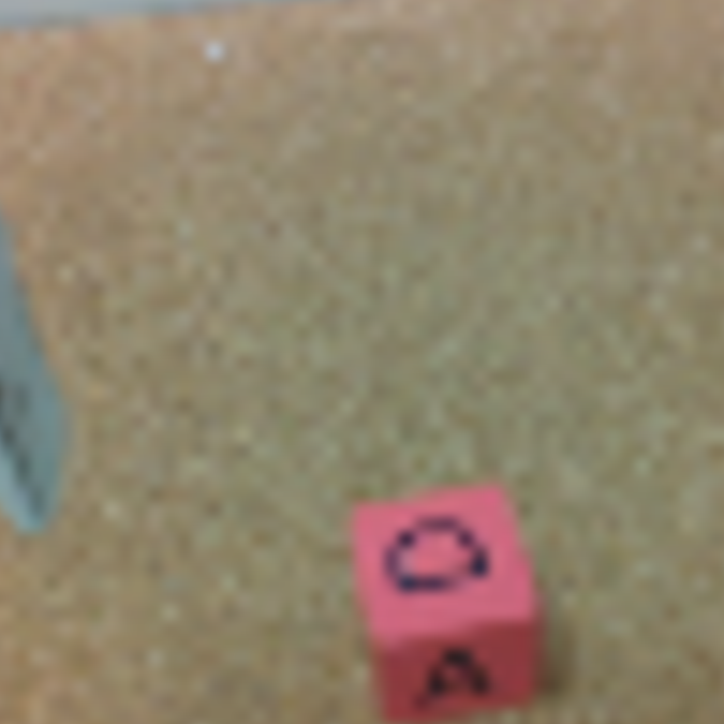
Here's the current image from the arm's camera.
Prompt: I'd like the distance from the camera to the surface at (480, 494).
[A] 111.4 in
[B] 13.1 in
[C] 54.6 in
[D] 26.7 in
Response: [B] 13.1 in

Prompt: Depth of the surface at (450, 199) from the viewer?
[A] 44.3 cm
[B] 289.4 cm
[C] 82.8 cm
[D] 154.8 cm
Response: [A] 44.3 cm

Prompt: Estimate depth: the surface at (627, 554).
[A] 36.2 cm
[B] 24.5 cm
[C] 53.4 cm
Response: [A] 36.2 cm

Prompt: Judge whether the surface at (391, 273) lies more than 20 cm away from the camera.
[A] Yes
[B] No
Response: [A] Yes

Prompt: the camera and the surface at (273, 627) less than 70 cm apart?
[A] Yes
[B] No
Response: [A] Yes

